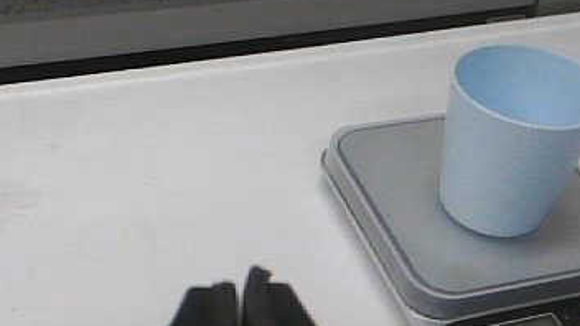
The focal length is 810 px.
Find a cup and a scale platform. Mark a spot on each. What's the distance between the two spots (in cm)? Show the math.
Cup: pixel (526, 106), depth: about 44.1 cm
Scale platform: pixel (552, 315), depth: about 41.4 cm
Offset in the image plane: about 10.8 cm
Depth offset = 44.1 - 41.4 = 2.7 cm
Straight-line distance = sqrt(offset in the image plane^2 + depth offset^2) = sqrt(10.8^2 + 2.7^2) = 11.1 cm
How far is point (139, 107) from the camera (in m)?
0.579
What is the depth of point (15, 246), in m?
0.465
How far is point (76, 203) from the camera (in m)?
0.496
